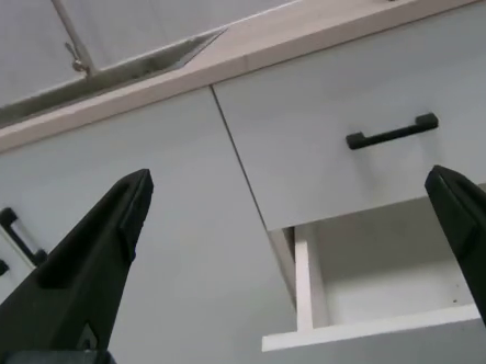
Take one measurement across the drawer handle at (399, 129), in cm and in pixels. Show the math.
True size: about 10.3 cm
Edge pixels: (348, 143), (437, 119)
Size in pixels = sqrt((437 - 348)^2 + (143 - 119)^2) = 92 px
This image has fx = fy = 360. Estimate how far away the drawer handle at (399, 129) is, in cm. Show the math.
Depth = focal length * true size / size in pixels = 360 * 10.3 / 92 = 40.3 cm
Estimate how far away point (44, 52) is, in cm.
99.2
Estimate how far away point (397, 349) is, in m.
0.33
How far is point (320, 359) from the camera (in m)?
0.34
